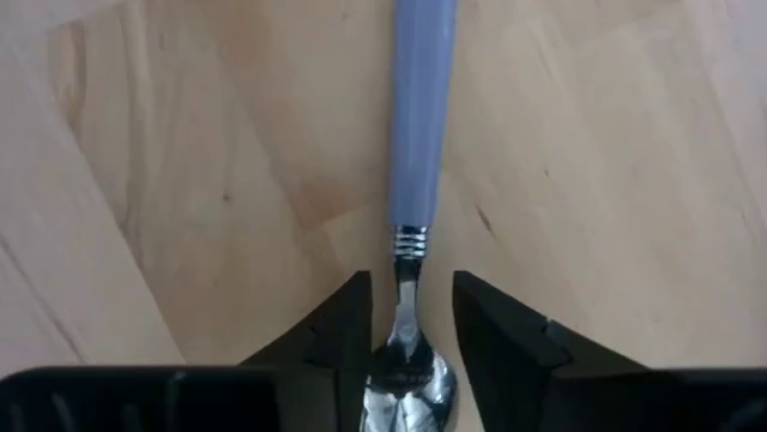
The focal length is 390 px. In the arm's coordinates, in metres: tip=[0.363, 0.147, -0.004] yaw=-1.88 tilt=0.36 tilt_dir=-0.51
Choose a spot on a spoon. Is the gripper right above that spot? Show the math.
Spoon: pixel (420, 133)
Going straight down, the gripper lands at: (417, 284)
Error right in the picture ~ -0.001 m
Error up in the picture ~ 0.042 m
Picture right, in the arm's axes = (cos(yaw), sin(yaw)) = (cos(-1.88), sin(-1.88)) = (-0.304, -0.953)
Picture up, in the arm's axes = (-sin(yaw), cos(yaw)) = (0.953, -0.304)
Move = error right * picture right + error up * picture up = -0.001 * (-0.304, -0.953) + 0.042 * (0.953, -0.304) = (0.040, -0.012) m
Target = tip + move = (0.363, 0.147) + (0.040, -0.012) = (0.403, 0.135) m
Distance to move = sqrt(0.040**2 + (-0.012)**2) = 0.042 m
Lined up (within 0.02 m)? 0.042 >= 0.02, so no
